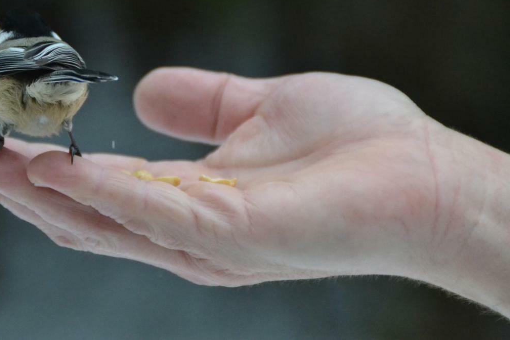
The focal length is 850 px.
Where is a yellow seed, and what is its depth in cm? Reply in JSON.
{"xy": [218, 181], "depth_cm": 30.4}
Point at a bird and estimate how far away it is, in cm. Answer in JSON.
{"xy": [32, 78], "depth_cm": 27.4}
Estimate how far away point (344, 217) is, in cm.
25.2
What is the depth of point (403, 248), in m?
0.266
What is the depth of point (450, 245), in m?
0.267
